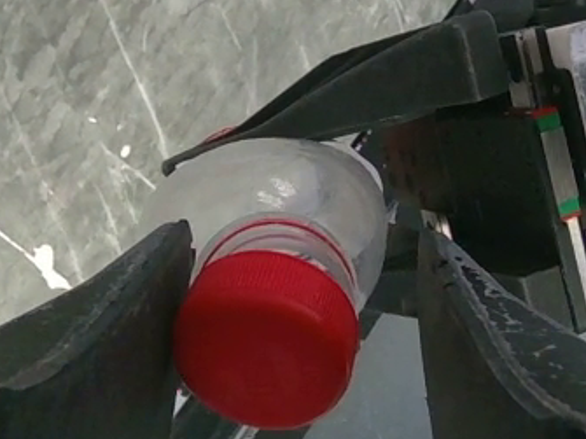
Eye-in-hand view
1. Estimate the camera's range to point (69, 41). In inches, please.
I'd estimate 17.6 in.
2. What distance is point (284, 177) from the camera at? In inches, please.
Somewhere near 7.6 in.
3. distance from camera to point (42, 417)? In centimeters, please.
I'd say 7.9 cm.
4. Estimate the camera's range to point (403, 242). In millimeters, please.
239 mm, roughly.
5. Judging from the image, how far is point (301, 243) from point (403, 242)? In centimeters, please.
About 9.9 cm.
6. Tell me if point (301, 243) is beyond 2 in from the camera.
Yes
